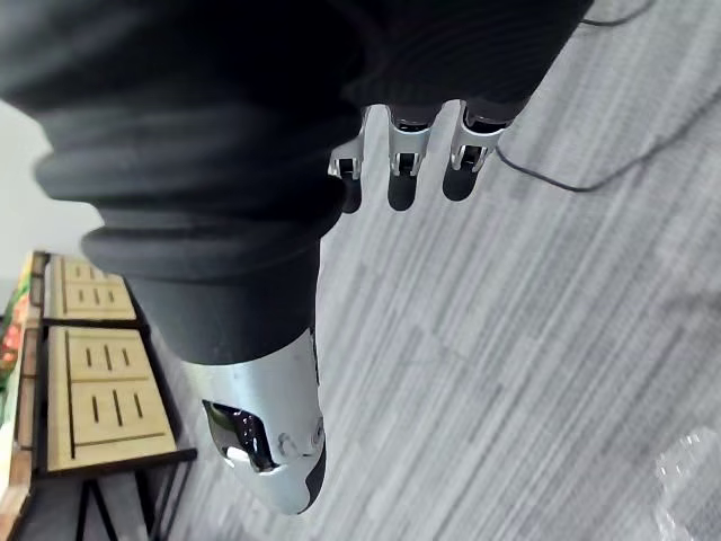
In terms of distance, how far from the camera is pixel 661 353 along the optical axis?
0.526 m

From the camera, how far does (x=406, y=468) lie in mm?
796

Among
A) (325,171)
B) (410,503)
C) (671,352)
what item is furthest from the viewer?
(410,503)

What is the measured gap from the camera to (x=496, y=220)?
0.765 metres

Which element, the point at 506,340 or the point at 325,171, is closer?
the point at 325,171

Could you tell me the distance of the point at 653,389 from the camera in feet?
1.719

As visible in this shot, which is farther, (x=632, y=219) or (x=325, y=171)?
(x=632, y=219)

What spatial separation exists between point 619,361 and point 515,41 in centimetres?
67.1

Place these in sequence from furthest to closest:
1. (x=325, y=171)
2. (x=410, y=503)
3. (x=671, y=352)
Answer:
(x=410, y=503)
(x=671, y=352)
(x=325, y=171)

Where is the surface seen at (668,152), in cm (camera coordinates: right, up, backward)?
(53.8, 22.2, -56.7)

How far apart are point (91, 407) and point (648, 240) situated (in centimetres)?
207.2

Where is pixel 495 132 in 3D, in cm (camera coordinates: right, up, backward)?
(5.7, 6.0, -13.6)

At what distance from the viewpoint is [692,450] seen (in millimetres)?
478

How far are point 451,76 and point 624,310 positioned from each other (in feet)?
2.215

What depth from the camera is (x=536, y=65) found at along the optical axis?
74 millimetres

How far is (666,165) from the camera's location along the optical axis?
1.860 ft

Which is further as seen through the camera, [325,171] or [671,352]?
[671,352]

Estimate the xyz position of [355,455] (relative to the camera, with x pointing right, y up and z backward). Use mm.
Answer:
(12, -459, -904)

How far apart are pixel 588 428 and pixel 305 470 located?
0.665 m

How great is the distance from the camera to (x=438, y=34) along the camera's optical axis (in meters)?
0.054

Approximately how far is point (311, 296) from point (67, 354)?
2265 millimetres

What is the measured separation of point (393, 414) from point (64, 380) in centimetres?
167.3

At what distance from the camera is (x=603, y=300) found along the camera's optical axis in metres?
0.595
